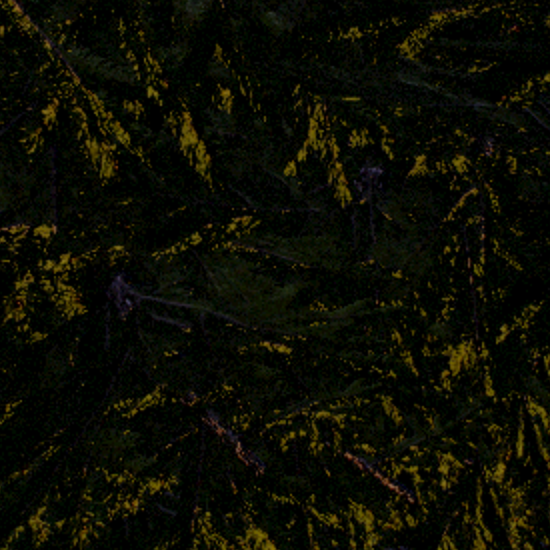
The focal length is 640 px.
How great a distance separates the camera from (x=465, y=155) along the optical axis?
84.5 inches

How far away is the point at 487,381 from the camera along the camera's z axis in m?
1.94

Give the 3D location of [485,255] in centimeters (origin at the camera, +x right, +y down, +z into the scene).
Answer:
(66, -8, 207)

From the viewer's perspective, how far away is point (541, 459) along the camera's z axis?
2821 millimetres

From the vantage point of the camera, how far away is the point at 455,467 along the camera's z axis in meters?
3.26

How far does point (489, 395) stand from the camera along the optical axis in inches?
75.8

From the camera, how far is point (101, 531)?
2.16 m

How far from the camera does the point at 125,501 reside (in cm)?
131

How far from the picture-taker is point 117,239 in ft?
5.28

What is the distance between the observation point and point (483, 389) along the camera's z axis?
1918 mm

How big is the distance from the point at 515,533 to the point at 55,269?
2.80 m

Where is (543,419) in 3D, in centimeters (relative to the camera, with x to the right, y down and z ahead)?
(111, 57, 282)

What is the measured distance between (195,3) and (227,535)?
1197mm

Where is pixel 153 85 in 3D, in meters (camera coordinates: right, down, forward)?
(-0.28, -0.44, 1.40)
